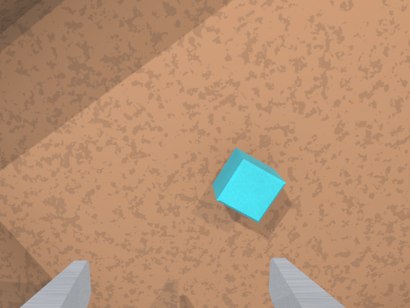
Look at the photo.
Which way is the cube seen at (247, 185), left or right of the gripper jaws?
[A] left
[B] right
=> B
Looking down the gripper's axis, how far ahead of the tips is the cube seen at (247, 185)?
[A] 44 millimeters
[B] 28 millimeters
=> A
